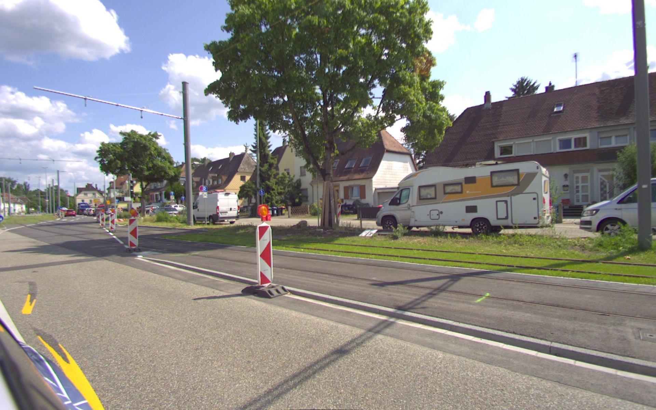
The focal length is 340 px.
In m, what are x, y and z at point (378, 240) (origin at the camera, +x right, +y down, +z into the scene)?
(2.18, 1.40, 13.40)

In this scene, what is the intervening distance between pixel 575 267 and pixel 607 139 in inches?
798

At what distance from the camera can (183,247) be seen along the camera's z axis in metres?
13.8

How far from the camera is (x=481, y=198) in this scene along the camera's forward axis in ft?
43.3

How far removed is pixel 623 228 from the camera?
1080 cm

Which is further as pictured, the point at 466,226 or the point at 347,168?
the point at 347,168

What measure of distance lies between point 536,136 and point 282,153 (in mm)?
32325

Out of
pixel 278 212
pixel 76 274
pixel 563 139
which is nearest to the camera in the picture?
pixel 76 274

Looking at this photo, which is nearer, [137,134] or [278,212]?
[278,212]

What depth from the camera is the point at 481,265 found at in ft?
26.1

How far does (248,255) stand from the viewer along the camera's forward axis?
36.2 feet

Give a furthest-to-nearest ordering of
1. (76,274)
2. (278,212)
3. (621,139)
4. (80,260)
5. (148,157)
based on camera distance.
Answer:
1. (148,157)
2. (278,212)
3. (621,139)
4. (80,260)
5. (76,274)

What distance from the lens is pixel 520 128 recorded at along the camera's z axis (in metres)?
26.6

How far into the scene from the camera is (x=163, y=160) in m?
42.0

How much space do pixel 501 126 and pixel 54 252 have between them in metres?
29.9

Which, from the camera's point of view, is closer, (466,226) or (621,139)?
(466,226)

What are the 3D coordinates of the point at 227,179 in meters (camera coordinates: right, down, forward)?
(-15.61, -3.89, 55.85)

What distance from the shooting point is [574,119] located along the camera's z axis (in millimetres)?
24425

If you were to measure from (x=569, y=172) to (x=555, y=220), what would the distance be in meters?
14.3

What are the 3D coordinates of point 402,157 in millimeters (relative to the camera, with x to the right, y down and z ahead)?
(8608, -4861, 36961)

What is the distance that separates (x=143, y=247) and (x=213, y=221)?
11.9m

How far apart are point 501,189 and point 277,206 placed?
26.2 metres

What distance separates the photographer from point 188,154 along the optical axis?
935 inches
